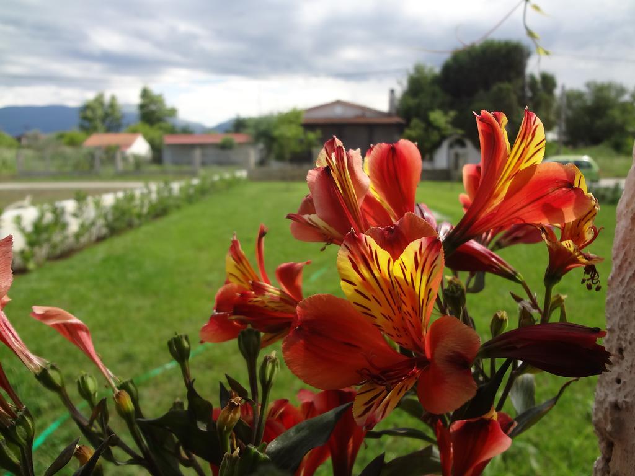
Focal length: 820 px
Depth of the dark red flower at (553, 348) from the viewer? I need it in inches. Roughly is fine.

approximately 11in

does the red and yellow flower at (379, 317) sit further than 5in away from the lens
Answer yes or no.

yes

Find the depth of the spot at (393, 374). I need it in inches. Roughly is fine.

approximately 11in

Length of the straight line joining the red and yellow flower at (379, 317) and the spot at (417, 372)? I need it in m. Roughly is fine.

approximately 0.02m

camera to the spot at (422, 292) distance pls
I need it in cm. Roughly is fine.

approximately 27cm

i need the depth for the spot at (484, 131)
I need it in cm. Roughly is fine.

approximately 27cm

